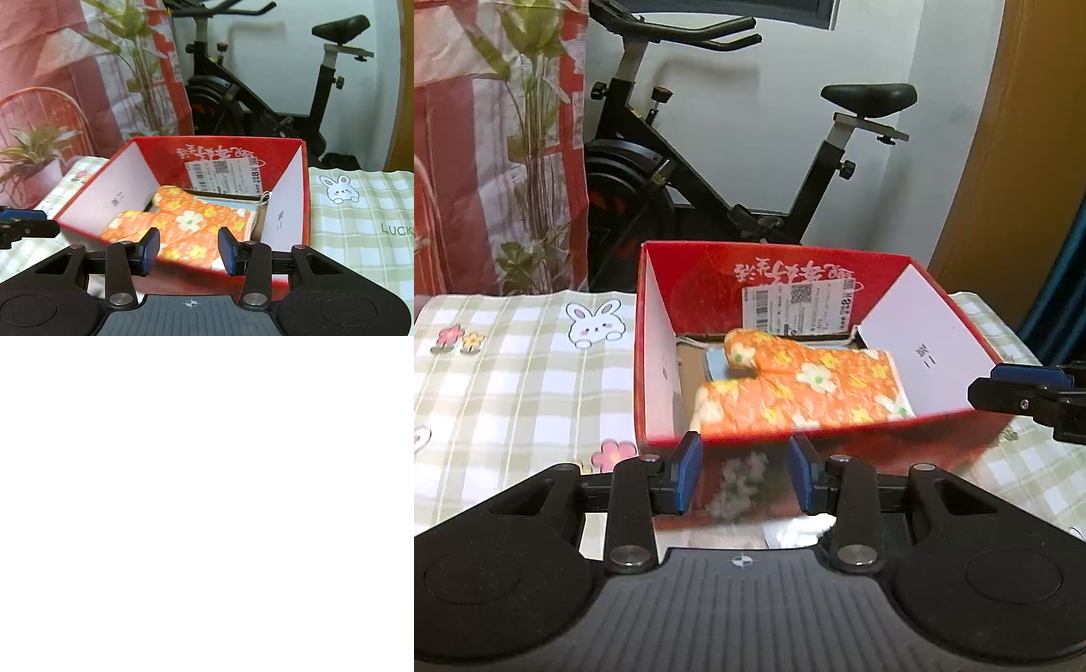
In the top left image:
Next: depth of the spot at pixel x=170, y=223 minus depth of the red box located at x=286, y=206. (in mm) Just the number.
41
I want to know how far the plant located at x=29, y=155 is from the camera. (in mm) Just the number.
521
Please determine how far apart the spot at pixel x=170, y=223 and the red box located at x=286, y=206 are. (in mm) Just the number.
160
